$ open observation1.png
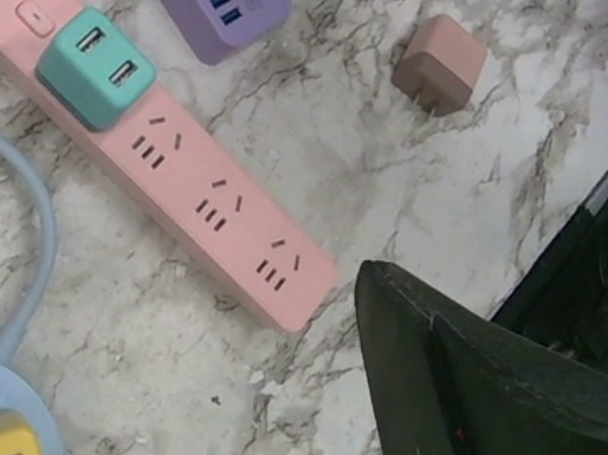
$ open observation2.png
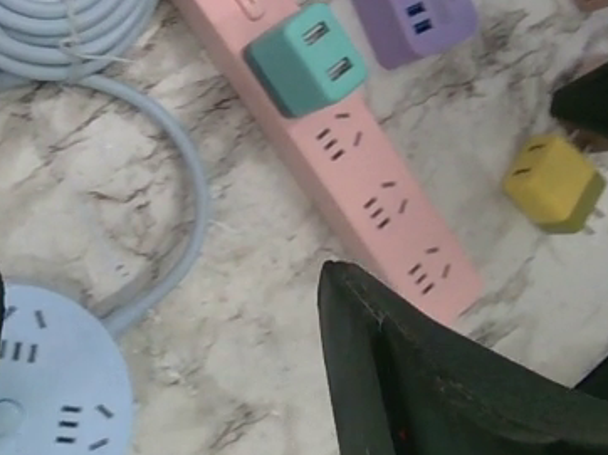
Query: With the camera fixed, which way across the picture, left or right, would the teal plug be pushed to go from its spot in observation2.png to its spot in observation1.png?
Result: left
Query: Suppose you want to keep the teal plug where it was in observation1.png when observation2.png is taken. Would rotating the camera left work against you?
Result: yes
